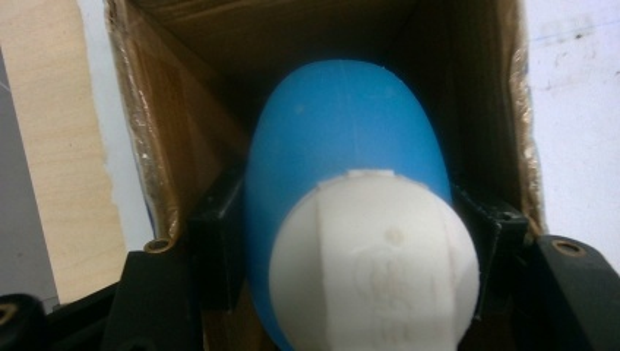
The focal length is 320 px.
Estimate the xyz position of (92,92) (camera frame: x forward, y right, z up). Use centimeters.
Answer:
(27.1, -18.7, 7.1)

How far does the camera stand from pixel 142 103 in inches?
3.34

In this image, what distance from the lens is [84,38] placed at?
26.9cm

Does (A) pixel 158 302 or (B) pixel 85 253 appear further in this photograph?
(B) pixel 85 253

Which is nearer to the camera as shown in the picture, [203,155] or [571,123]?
[203,155]

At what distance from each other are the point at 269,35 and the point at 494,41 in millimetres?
76

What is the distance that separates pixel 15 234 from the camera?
38.7 centimetres

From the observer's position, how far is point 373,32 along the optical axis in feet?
0.396

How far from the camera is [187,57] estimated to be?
0.115 m

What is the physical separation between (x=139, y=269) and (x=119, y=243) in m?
0.254

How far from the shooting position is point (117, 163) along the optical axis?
0.860 ft

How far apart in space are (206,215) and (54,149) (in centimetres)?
29.2

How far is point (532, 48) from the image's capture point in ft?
0.766

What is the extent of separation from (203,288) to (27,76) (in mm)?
322

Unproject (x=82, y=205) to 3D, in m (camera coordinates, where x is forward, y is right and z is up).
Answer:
(0.280, -0.202, -0.026)

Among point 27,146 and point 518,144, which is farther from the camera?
point 27,146

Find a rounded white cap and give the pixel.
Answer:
[345,180]

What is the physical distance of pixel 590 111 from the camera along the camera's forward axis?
233 millimetres
